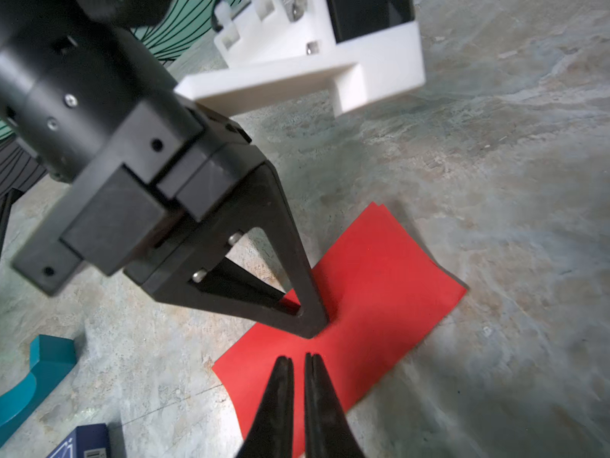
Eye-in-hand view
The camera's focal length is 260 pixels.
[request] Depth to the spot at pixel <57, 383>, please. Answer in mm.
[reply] Close to 187mm.
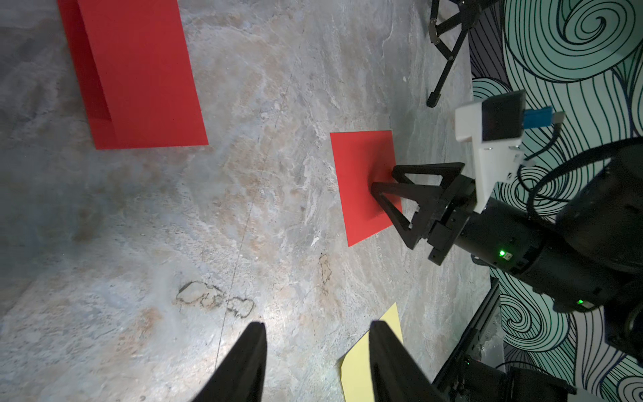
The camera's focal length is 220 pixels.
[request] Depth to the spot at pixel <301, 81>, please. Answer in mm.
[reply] Close to 221mm.
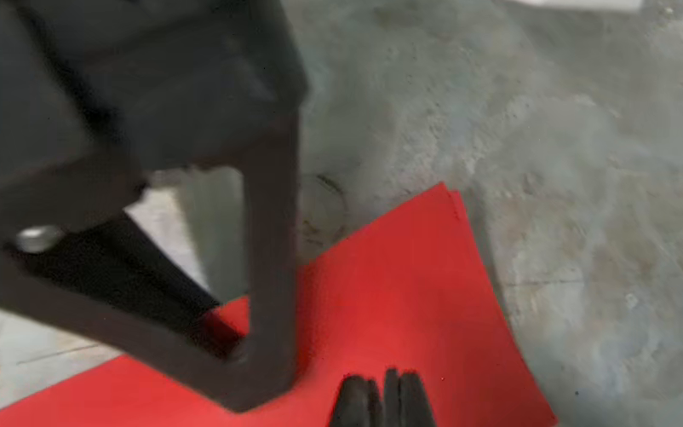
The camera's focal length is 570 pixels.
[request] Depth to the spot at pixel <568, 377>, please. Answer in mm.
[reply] Close to 148mm.
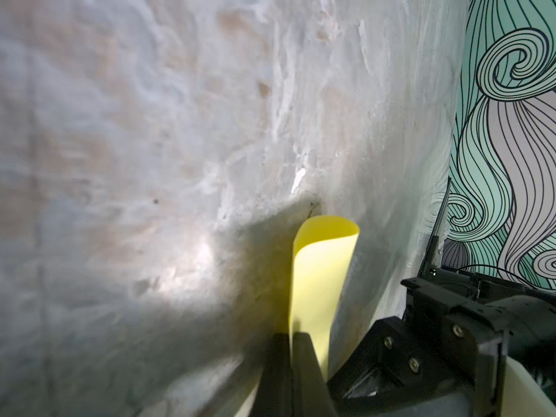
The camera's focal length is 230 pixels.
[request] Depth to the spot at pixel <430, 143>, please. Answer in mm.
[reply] Close to 303mm.
